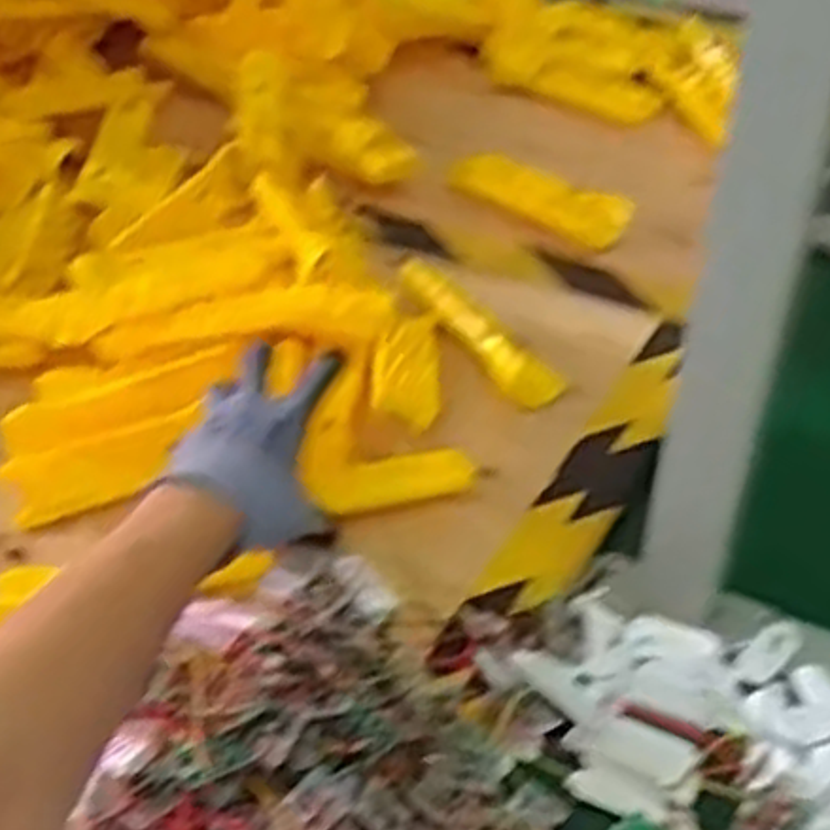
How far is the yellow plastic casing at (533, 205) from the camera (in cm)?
103.0
